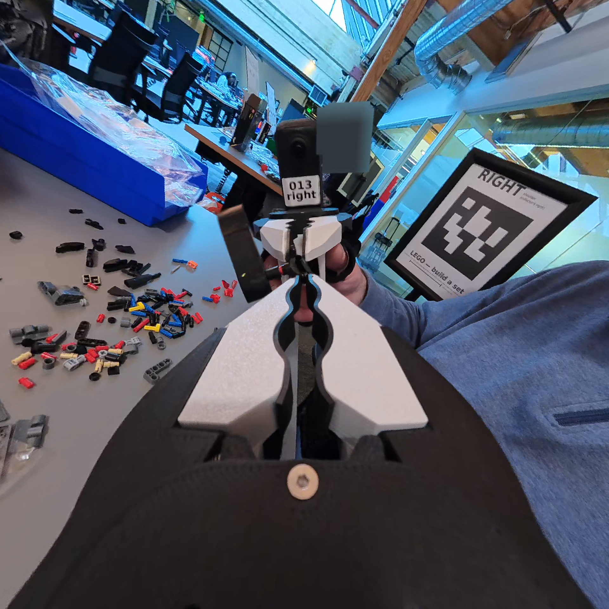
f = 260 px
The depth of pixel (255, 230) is 22 cm.
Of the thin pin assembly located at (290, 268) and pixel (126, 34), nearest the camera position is the thin pin assembly located at (290, 268).
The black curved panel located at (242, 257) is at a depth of 15 cm.
